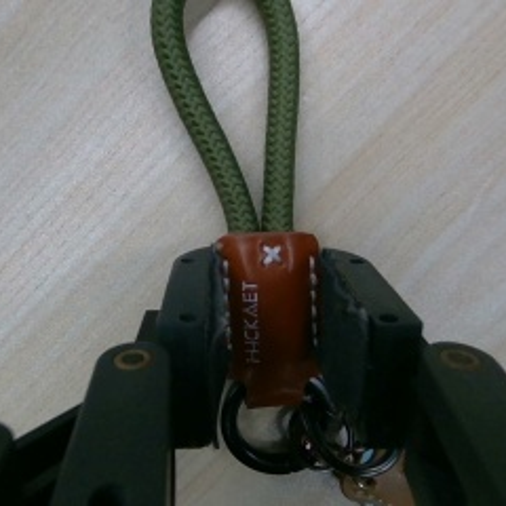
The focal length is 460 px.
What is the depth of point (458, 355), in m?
0.069
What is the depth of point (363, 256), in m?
0.113
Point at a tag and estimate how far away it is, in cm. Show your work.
Pixel: (266, 258)
Edge pixels: (267, 232), (267, 405)
Size in the image = 405 - 232 = 173 px
Real size ~ 3.5 cm
Depth = focal length * real size / size in the image = 460 * 3.5 / 173 = 9.3 cm
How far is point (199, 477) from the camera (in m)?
0.115
